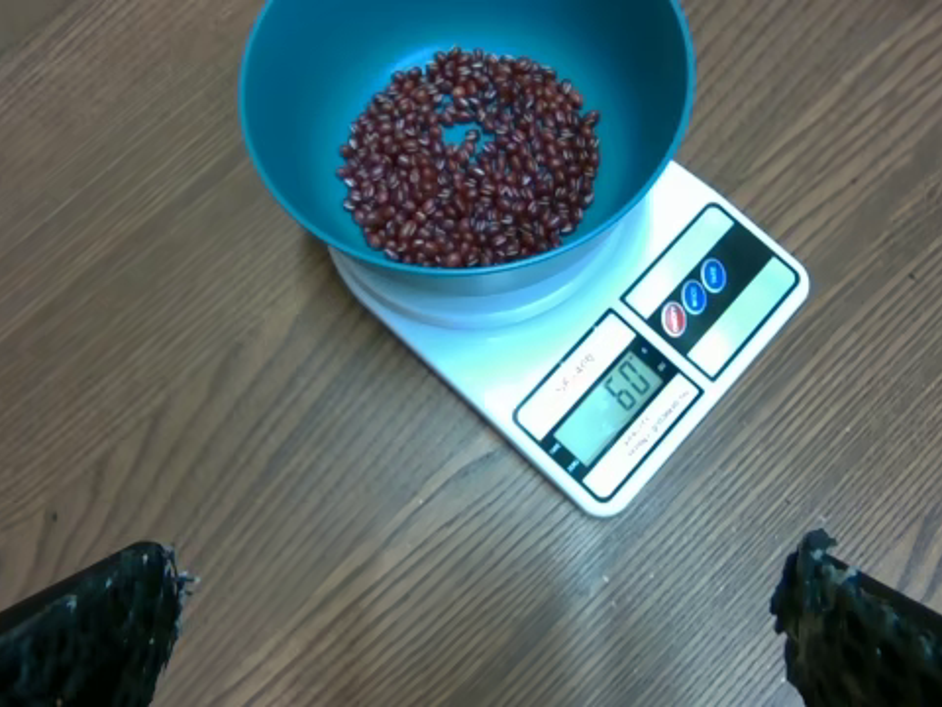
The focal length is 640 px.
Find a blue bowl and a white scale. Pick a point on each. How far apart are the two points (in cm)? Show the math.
Blue bowl: at (330, 46), depth ≈ 27.8 cm
White scale: at (595, 356), depth ≈ 28.1 cm
Offset across the image ≈ 17.9 cm
Depth offset = 28.1 - 27.8 = 0.3 cm
Total distance = √(offset across the image² + depth offset²) = √(17.9² + 0.3²) = 17.9 cm
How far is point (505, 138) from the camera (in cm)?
28.3
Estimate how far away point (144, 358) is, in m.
0.32
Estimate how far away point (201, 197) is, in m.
0.34
